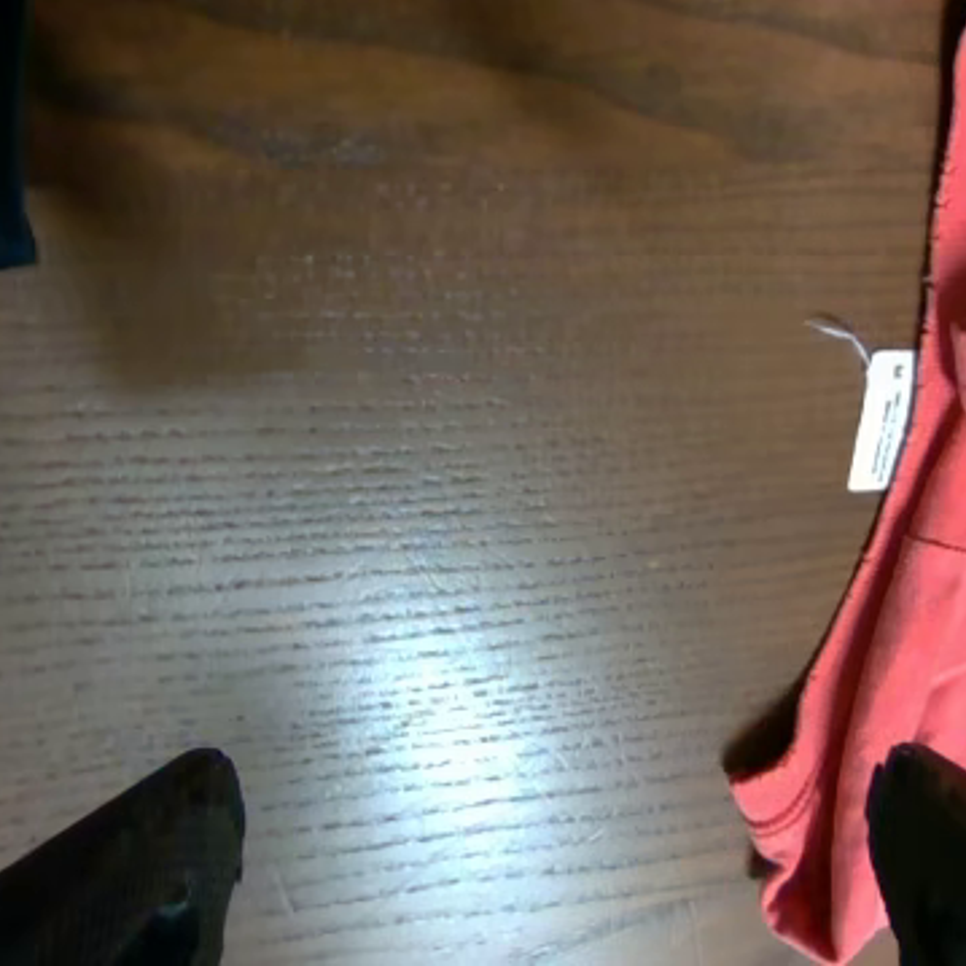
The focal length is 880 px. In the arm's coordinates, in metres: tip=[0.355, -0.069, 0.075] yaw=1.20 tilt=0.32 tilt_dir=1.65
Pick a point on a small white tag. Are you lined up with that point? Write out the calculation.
Small white tag: at (883, 423)
Spot straight below the gripper: (429, 518)
Error right in the picture ≈ 0.102 m
Error up in the picture ≈ 0.013 m
Picture right, in the arm's axes = (cos(yaw), sin(yaw)) = (cos(1.20), sin(1.20)) = (0.362, 0.932)
Picture up, in the arm's axes = (-sin(yaw), cos(yaw)) = (-0.932, 0.362)
Move = error right * picture right + error up * picture up = 0.102 * (0.362, 0.932) + 0.013 * (-0.932, 0.362) = (0.025, 0.100) m
Goal = tip + move = (0.355, -0.069) + (0.025, 0.100) = (0.380, 0.031) m
Length of the move = sqrt(0.025^2 + 0.100^2) = 0.103 m
Lined up (within 0.02 m)? 0.103 >= 0.02, so no
